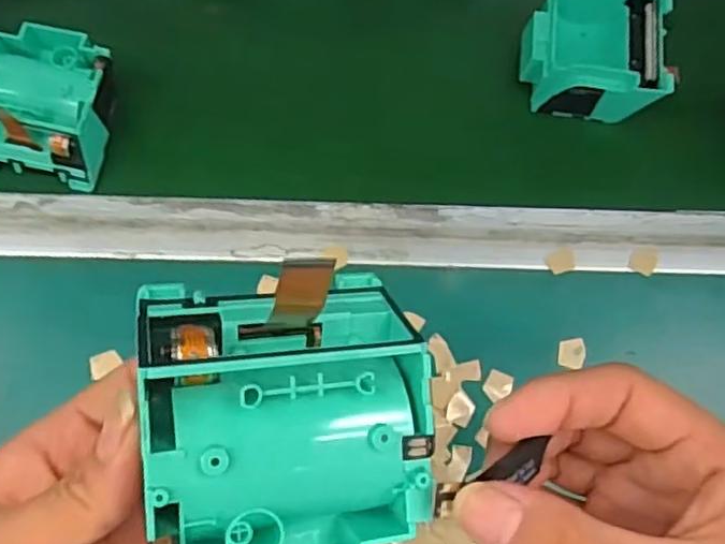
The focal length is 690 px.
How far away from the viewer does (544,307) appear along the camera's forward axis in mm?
385

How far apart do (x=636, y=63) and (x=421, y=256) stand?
17.4 cm

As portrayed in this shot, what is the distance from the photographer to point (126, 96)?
0.452 metres

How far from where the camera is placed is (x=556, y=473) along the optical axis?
0.215 metres

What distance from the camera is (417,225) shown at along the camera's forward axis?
0.396m

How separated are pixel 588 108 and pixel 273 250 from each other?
20.7cm

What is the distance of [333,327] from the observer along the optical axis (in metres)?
0.198

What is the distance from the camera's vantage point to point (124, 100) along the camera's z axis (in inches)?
17.82

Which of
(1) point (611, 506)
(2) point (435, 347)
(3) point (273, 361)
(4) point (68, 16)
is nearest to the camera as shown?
(3) point (273, 361)

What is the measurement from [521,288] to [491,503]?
0.221m

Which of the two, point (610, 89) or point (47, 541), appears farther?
point (610, 89)

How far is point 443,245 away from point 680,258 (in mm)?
136

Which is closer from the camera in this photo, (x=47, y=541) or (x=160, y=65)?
(x=47, y=541)

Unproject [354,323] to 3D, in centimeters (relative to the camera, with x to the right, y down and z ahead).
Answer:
(-0.2, 1.5, 20.0)

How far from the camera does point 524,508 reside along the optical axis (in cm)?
17.5

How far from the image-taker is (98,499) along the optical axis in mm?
176

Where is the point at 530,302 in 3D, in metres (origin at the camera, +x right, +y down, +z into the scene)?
(0.094, 0.017, 0.385)

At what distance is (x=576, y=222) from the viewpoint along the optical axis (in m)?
0.399

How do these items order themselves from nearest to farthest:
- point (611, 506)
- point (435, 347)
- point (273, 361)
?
point (273, 361)
point (611, 506)
point (435, 347)

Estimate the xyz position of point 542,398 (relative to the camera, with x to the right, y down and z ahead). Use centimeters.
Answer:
(4.9, 3.5, 18.7)

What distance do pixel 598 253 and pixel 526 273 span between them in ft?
0.145

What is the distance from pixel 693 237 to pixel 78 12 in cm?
40.0

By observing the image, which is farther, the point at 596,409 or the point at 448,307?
the point at 448,307
